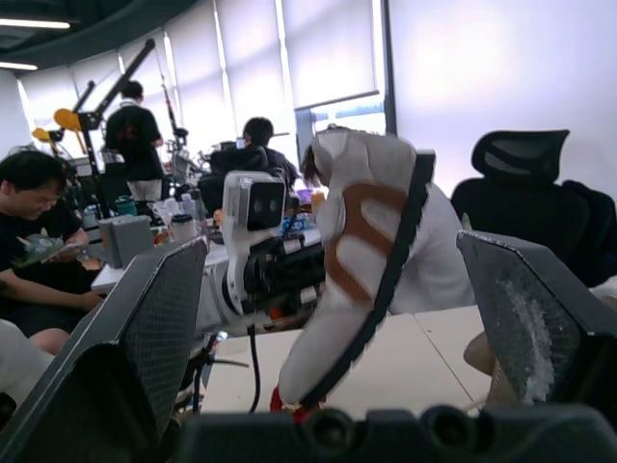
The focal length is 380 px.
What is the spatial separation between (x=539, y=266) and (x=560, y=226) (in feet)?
3.31

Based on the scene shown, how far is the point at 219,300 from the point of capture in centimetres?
35.9

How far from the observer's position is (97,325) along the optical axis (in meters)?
0.06

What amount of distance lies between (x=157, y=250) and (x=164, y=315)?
0.64 inches

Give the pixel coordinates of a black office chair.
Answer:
(525, 164)

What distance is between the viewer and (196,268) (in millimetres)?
96

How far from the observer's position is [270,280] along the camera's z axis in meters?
0.29

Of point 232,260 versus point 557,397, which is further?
point 232,260

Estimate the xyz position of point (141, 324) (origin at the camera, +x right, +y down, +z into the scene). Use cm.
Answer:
(-3.0, 1.6, 6.5)

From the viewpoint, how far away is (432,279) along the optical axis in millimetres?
932

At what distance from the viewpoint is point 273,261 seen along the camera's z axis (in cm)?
28.4

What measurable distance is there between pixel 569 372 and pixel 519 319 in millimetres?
14

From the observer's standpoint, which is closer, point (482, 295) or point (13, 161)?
point (482, 295)

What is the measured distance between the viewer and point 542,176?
0.97m

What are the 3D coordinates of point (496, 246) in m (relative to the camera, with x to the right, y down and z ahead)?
(0.041, 0.003, 0.083)

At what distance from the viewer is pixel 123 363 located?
61 millimetres
